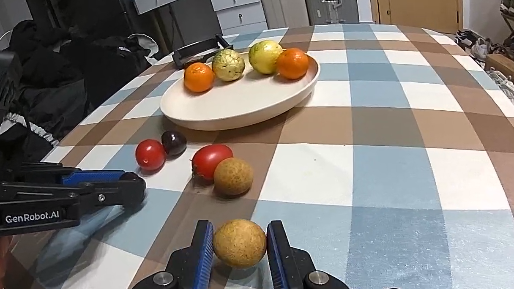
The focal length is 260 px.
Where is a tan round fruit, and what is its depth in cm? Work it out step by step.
Position in the image: (239, 243)
Edges: (239, 219), (239, 268)
Size in pixels = 268 - 219 = 49 px
Physical size: about 2.3 cm
Distance = focal length * physical size / size in pixels = 260 * 2.3 / 49 = 12.2 cm
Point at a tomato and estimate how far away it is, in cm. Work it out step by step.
Position in the image: (206, 159)
Edges: (196, 175), (222, 144)
Size in pixels = sqrt((222 - 196)^2 + (175 - 144)^2) = 40 px
Physical size: about 3.2 cm
Distance = focal length * physical size / size in pixels = 260 * 3.2 / 40 = 20.8 cm
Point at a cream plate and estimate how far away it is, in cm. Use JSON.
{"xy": [251, 99], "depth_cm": 29.7}
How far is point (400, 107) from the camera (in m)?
0.223
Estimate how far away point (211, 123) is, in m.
0.236
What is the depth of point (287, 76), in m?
0.303
